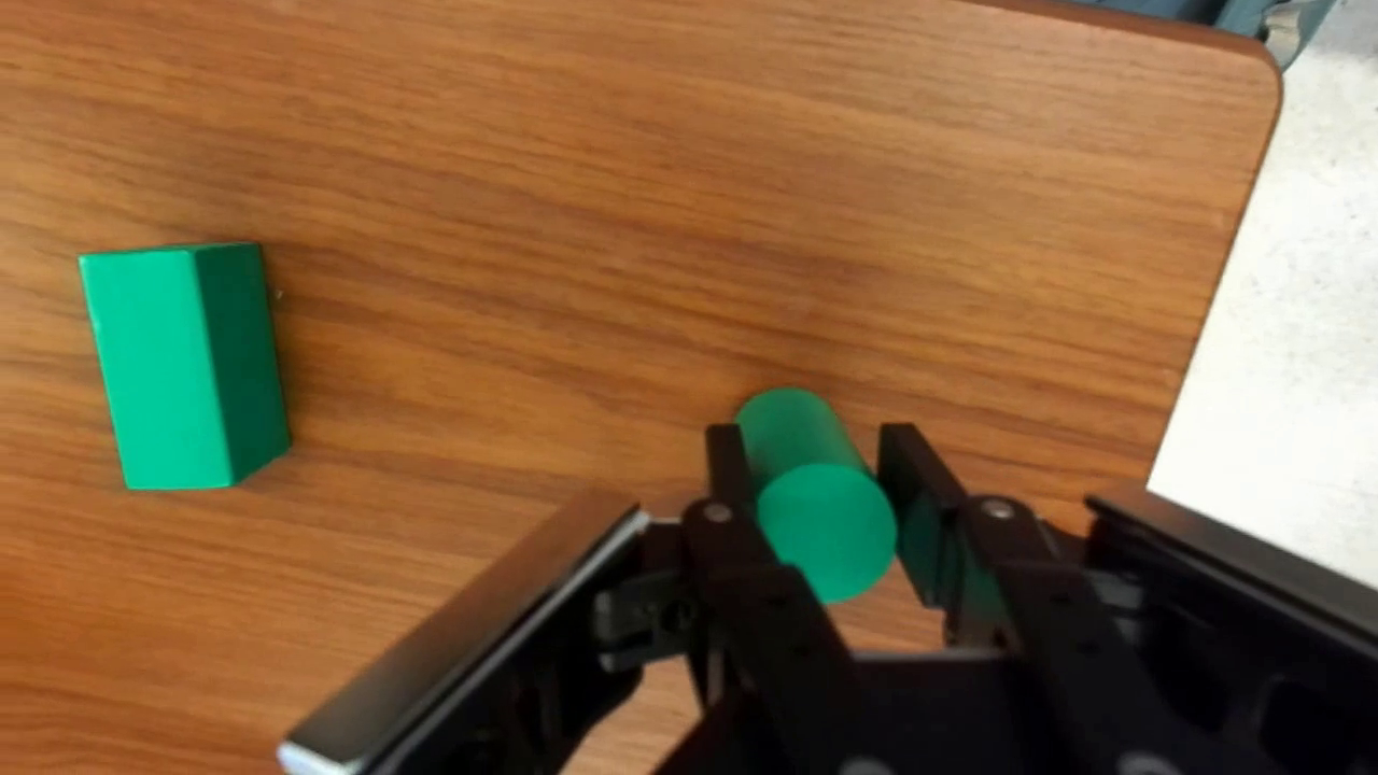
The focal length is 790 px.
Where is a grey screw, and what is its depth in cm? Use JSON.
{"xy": [997, 507], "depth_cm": 12.9}
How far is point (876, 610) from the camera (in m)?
0.231
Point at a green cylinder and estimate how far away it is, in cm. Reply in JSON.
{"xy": [825, 515], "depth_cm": 15.1}
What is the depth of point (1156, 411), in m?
0.210
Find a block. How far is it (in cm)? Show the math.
Position in the image: (174, 297)
Edges: (168, 246), (204, 488)
Size in the image = √((204 - 168)² + (488 - 246)²) = 245 px
Actual size ≈ 6.0 cm
Distance = focal length × actual size / size in the image = 790 × 6.0 / 245 = 19.3 cm
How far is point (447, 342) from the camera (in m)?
0.216
